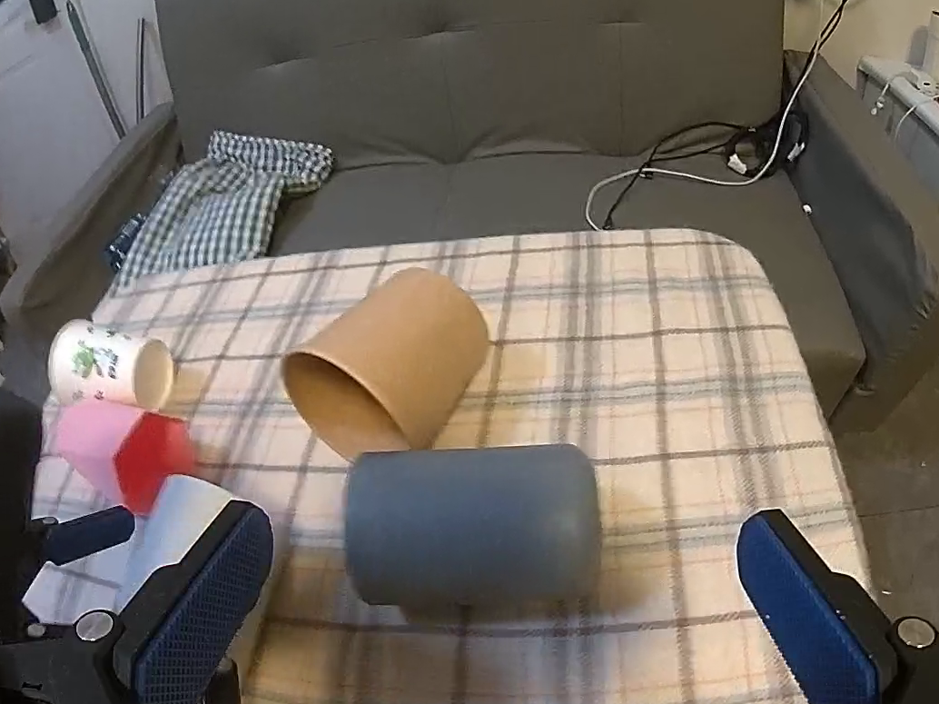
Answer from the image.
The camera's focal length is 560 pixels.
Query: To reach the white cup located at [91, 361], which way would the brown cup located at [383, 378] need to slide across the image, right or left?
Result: left
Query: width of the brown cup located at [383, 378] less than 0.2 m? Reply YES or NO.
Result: YES.
